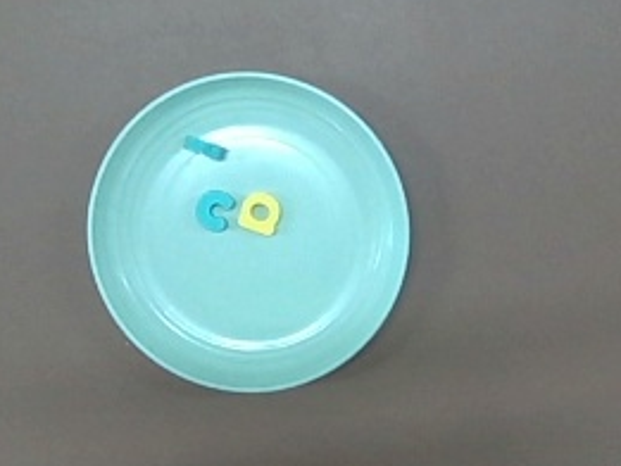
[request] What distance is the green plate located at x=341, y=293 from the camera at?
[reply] That's 586 millimeters.
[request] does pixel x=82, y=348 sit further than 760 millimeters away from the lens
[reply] no
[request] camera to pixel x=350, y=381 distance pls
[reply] Maybe 600 millimeters.
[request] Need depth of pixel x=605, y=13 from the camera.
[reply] I'd say 576 millimeters.
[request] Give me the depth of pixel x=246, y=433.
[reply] Maybe 604 millimeters.
